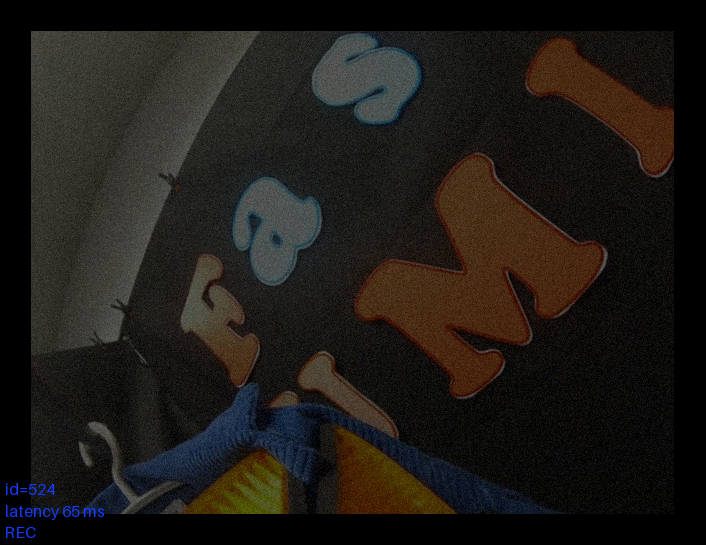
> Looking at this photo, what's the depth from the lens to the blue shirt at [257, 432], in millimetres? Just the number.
119
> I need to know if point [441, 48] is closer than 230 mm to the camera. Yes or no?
no
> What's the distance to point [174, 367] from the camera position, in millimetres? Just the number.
943
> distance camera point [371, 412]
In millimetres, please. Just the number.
672
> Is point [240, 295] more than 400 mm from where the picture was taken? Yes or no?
yes
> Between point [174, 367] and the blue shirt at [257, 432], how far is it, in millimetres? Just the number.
992
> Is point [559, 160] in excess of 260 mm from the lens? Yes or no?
yes
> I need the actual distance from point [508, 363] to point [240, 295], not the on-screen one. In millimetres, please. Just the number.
628
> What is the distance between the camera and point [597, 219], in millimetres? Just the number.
473
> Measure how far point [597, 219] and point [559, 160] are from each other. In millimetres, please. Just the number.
124
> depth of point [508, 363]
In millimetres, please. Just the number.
552
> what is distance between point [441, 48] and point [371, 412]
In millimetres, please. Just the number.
838
